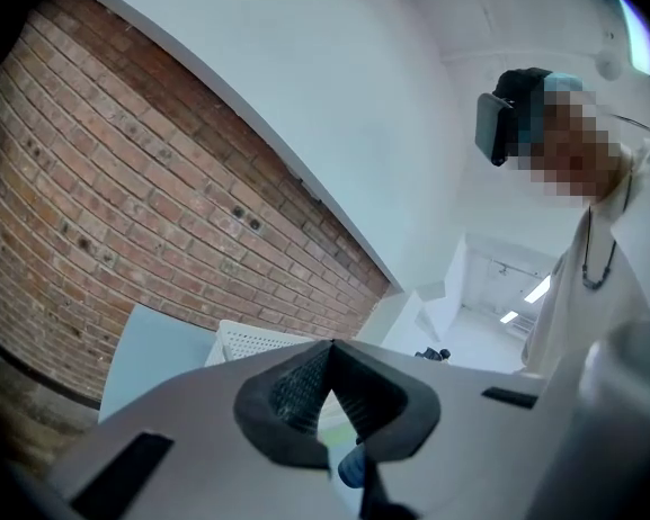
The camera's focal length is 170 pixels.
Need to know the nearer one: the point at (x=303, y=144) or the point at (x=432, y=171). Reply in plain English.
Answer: It looks like the point at (x=303, y=144) is nearer.
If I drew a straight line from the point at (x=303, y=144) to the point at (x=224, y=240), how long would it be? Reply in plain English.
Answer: Around 15.6 in.
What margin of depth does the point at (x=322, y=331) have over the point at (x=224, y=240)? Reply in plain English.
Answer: By about 18.0 in.
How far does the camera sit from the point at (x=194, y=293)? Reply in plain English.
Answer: Its depth is about 20.0 in.
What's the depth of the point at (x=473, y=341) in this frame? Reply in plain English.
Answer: 163.8 in, roughly.
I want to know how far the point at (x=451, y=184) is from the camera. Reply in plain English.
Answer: The camera is 47.6 in from the point at (x=451, y=184).
